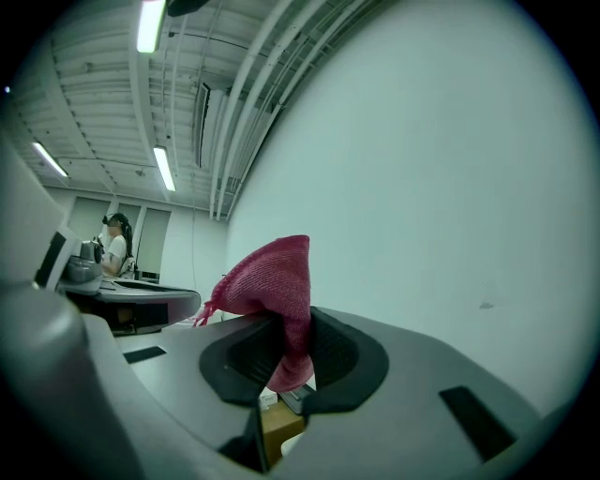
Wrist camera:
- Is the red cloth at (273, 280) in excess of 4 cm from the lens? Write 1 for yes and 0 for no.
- 1
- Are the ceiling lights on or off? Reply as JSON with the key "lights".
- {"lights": "on"}
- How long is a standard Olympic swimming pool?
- A standard Olympic swimming pool is 50 metres long.
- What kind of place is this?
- An indoor workspace or lab
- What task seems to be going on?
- The gripper seems to be picking up or moving a piece of cloth.
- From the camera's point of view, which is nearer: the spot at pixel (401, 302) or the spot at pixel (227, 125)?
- the spot at pixel (401, 302)
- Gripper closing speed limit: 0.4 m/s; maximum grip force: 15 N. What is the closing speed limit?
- The gripper's closing speed limit is 0.4 m/s.
